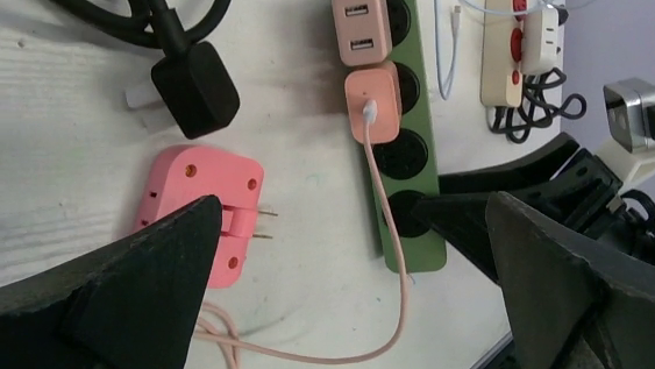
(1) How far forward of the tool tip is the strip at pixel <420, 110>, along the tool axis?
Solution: 13 centimeters from the fingertips.
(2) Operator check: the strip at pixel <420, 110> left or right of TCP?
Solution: Right, no doubt.
